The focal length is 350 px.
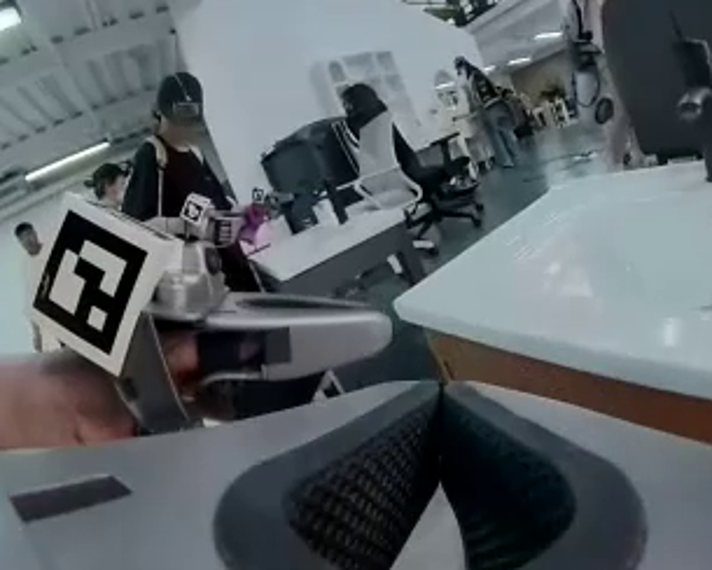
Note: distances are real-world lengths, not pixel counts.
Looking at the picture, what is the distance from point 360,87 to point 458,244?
3.887 ft

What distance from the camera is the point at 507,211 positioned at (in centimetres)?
232.0

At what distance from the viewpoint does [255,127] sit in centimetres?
293.2

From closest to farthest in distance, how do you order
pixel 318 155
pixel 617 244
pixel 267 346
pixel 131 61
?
1. pixel 267 346
2. pixel 617 244
3. pixel 318 155
4. pixel 131 61

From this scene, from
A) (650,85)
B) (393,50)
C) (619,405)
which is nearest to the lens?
(619,405)

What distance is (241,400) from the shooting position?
0.21 metres

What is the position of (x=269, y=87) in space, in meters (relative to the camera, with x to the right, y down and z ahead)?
(-0.879, -1.781, 3.005)

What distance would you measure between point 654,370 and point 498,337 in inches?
5.43

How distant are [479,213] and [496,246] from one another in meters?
2.24

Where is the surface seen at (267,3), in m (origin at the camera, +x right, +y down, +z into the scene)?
(-1.058, -2.755, 2.932)

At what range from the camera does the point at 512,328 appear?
284mm

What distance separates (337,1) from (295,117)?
1.71 meters

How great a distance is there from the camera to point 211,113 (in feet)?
8.75

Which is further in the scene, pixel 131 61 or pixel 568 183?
pixel 131 61

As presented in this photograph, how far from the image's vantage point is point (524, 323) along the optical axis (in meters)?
0.28

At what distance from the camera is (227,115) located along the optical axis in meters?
2.76

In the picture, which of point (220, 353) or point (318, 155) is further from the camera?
point (318, 155)

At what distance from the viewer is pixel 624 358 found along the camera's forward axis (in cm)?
18.9

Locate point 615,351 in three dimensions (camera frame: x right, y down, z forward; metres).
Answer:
(0.167, 0.052, 0.197)

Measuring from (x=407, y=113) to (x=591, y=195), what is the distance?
3894mm

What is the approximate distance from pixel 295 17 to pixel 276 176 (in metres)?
1.96

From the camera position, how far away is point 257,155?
2.94 meters
